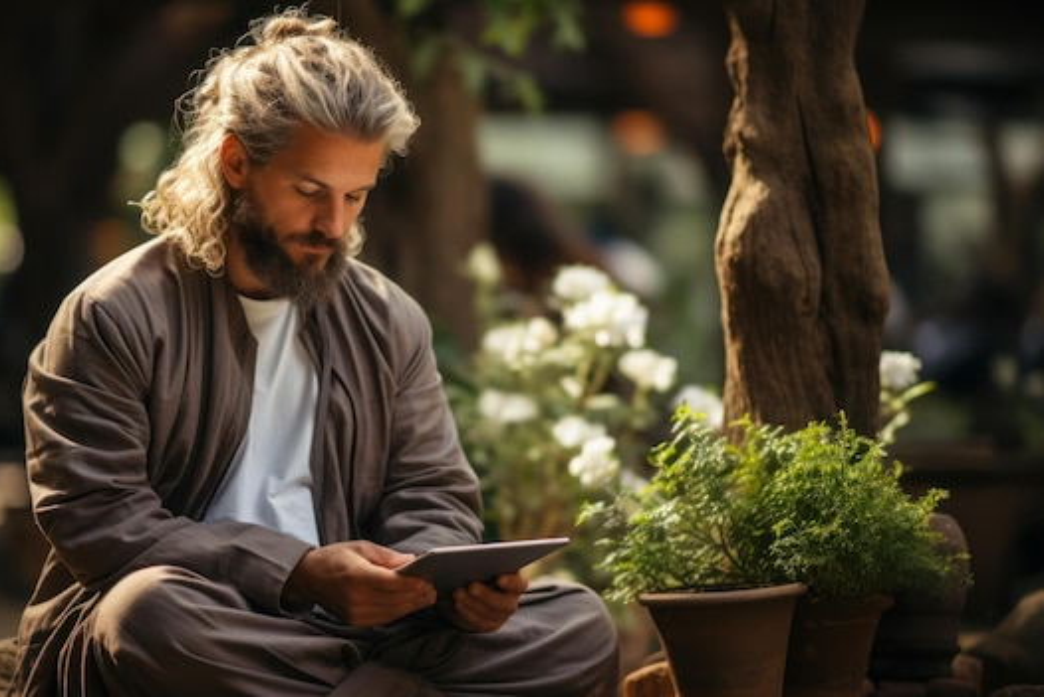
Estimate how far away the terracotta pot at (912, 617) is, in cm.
723.8
